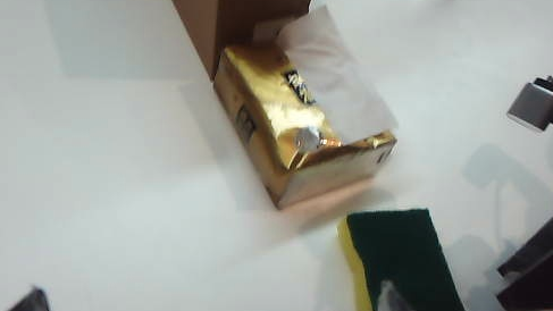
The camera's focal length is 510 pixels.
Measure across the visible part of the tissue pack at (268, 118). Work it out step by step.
Actual size ≈ 15.0 cm
Opposite edges: (214, 77), (351, 182)
Size in the image = √((351 − 214)² + (182 − 77)²) = 173 px
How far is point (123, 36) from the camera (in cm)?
50.2
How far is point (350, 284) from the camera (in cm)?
38.5
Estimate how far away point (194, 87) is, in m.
0.48
